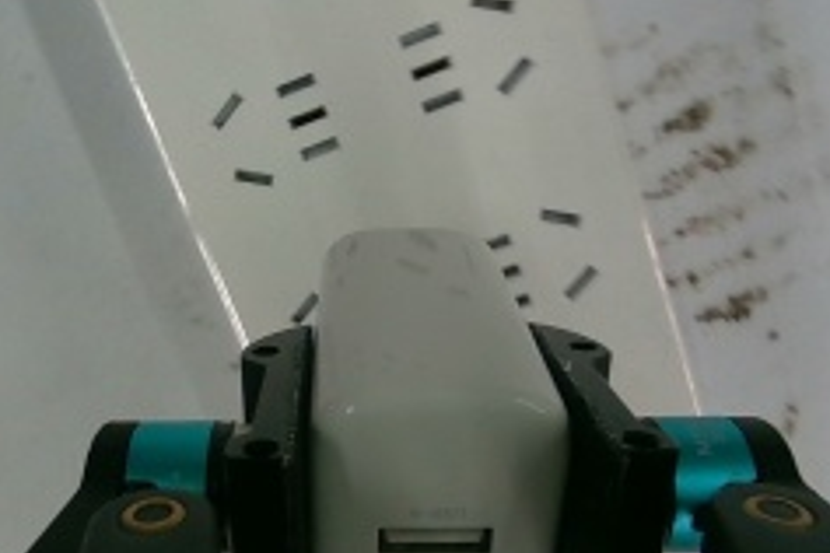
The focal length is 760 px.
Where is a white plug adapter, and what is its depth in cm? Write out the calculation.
Pixel: (439, 414)
Opposite edges: (313, 469), (565, 469)
Apparent size = 565 - 313 = 252 px
Real size ≈ 2.8 cm
Depth = focal length · real size / apparent size = 760 · 2.8 / 252 = 8.4 cm
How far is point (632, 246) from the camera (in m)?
0.15
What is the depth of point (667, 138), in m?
0.17
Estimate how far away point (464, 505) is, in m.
0.09
